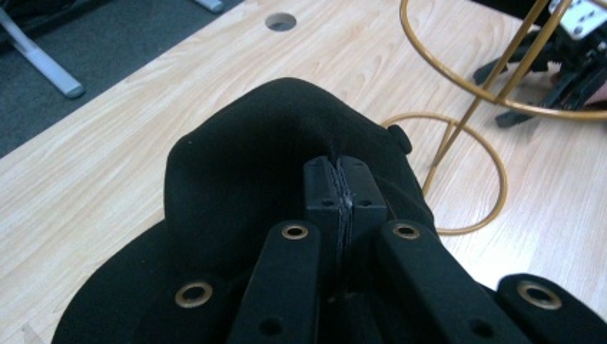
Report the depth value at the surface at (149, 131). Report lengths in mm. 377 mm.
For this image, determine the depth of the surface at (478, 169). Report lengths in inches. 13.9 in.
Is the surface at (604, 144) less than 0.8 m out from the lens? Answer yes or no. Yes.
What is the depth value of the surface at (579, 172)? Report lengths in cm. 35.3 cm.
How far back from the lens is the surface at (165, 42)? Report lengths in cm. 135.5 cm.
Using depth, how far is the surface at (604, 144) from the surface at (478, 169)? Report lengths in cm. 17.0 cm.
